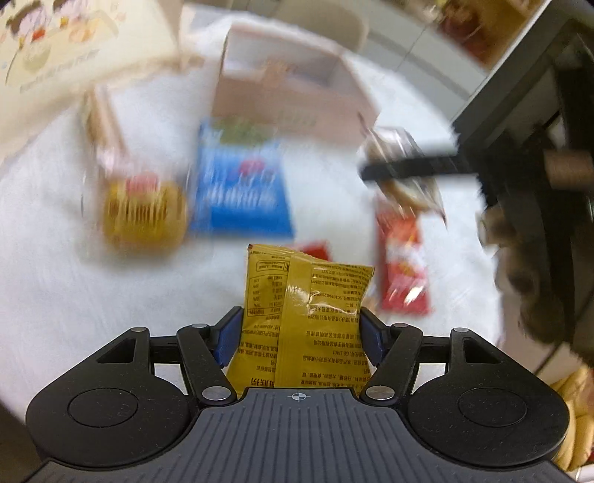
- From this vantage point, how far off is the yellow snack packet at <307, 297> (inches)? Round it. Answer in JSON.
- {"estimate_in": 5}
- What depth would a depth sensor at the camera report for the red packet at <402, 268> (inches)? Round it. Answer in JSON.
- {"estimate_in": 11}
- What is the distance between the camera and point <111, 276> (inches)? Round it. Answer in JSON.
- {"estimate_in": 7}
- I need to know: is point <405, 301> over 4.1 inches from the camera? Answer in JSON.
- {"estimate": true}
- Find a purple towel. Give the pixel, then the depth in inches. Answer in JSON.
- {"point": null, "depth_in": null}
